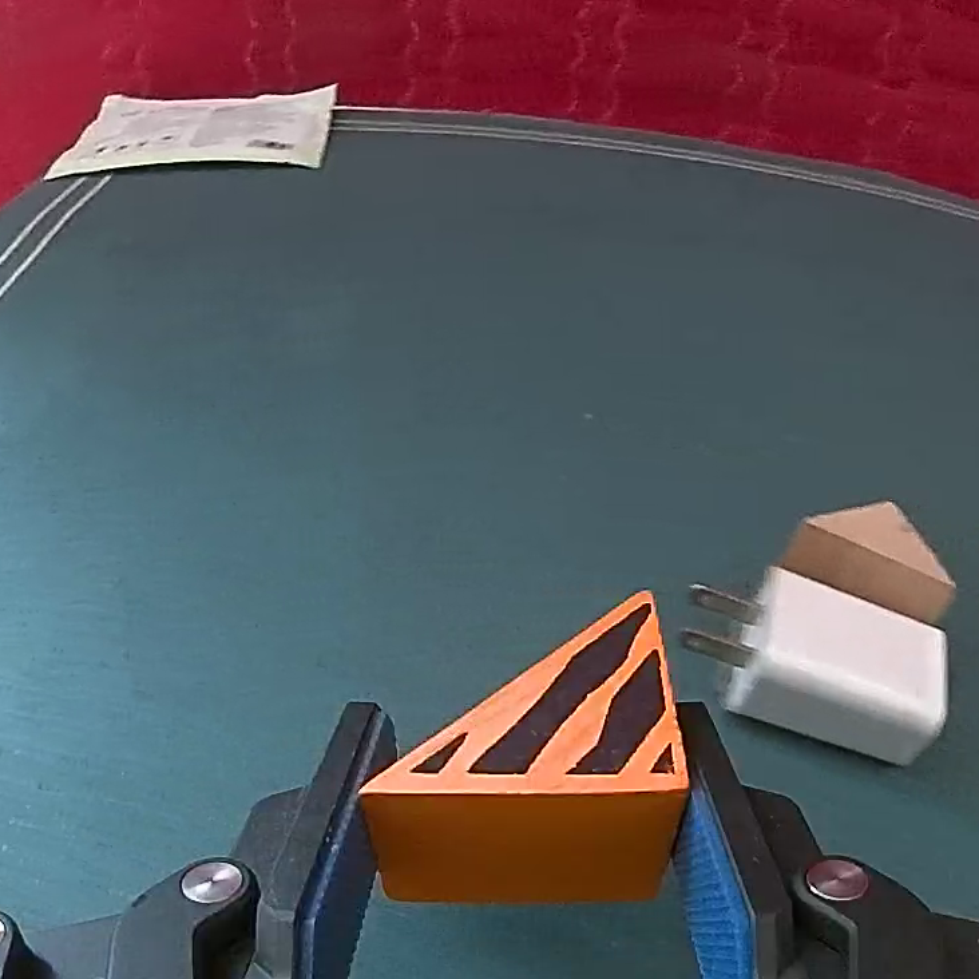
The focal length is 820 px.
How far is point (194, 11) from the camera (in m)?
0.41
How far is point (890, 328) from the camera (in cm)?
31.5
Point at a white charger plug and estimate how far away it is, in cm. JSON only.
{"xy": [837, 674], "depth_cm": 15.3}
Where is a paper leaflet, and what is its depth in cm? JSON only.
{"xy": [202, 133], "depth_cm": 37.8}
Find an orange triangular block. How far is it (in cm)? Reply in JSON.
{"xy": [530, 828], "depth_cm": 9.9}
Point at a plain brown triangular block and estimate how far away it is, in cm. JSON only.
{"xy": [878, 561], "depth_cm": 16.9}
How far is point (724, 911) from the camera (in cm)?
7.8
